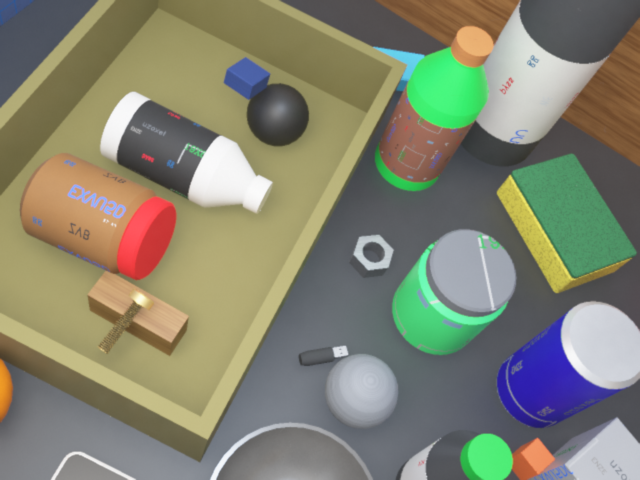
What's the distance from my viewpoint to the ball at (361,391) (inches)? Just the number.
21.8
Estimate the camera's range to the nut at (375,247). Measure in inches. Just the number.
26.2
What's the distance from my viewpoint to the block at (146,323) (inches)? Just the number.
22.2
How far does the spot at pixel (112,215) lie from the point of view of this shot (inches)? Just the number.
21.3
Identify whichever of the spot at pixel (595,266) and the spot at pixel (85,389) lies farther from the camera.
spot at pixel (595,266)
